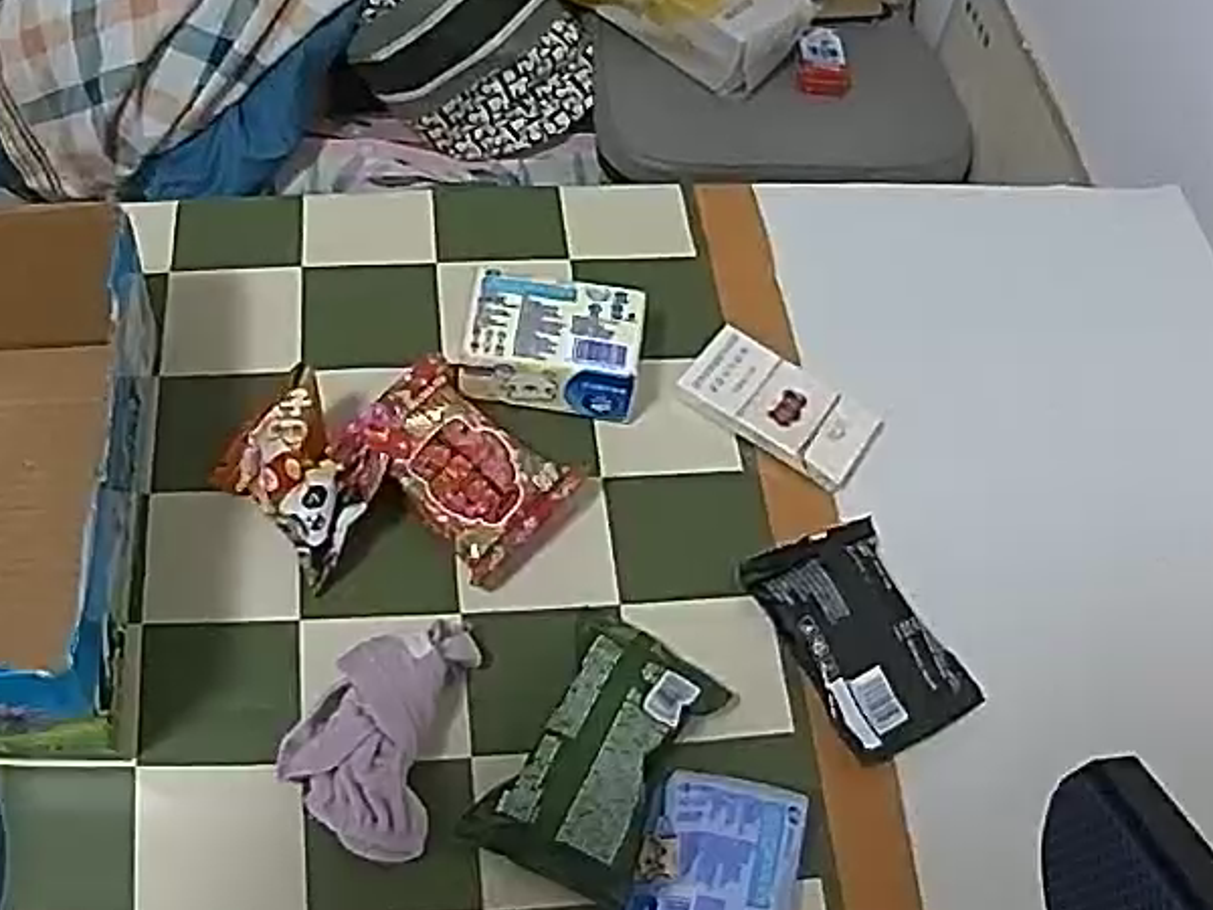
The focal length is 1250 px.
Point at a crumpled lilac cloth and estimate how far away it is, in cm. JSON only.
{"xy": [377, 743], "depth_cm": 51.8}
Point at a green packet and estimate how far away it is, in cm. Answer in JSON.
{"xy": [603, 751], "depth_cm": 52.4}
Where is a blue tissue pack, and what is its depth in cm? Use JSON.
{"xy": [710, 884], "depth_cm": 49.5}
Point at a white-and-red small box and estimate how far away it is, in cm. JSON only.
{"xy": [777, 409], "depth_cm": 66.9}
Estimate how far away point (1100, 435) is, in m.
0.685
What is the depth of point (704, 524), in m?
0.635
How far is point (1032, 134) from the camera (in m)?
1.124
